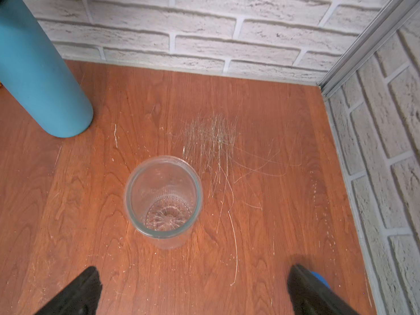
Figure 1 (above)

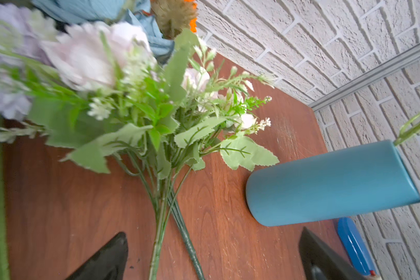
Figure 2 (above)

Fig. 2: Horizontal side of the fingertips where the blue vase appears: right
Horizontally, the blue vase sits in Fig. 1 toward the left.
